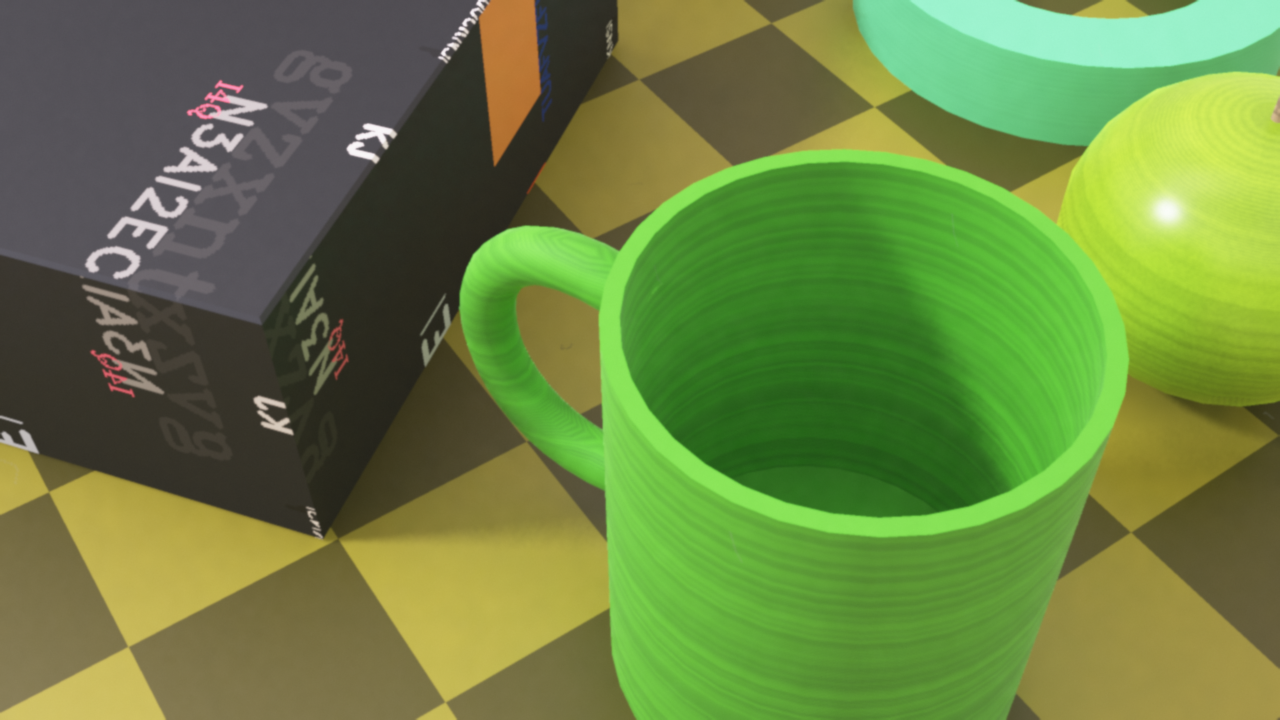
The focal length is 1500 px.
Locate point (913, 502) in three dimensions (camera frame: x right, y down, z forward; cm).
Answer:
(5.3, 2.8, 29.4)

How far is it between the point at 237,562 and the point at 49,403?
48 mm

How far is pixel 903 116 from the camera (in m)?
0.38

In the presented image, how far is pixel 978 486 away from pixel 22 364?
0.18 metres

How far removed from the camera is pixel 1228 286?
0.27m

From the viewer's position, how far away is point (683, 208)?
233 millimetres

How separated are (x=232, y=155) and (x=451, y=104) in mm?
47

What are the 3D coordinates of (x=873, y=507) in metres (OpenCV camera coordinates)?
(0.045, 0.029, 0.293)

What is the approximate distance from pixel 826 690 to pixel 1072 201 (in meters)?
0.13

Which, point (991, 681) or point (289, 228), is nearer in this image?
point (991, 681)

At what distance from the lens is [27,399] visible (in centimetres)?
29.2

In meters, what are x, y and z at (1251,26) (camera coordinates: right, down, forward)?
(0.147, -0.080, 0.362)

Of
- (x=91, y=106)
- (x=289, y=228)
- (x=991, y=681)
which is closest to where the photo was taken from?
(x=991, y=681)

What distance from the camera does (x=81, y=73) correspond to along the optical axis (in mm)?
290

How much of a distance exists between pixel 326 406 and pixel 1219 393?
0.560 ft

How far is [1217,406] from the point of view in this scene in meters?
0.32

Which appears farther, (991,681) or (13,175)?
(13,175)

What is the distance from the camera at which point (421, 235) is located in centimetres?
30.2

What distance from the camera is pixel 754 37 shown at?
0.40 metres

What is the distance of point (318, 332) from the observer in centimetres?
26.8

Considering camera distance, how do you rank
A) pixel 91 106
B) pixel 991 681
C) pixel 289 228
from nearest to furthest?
pixel 991 681
pixel 289 228
pixel 91 106

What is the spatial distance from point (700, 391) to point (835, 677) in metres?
0.07
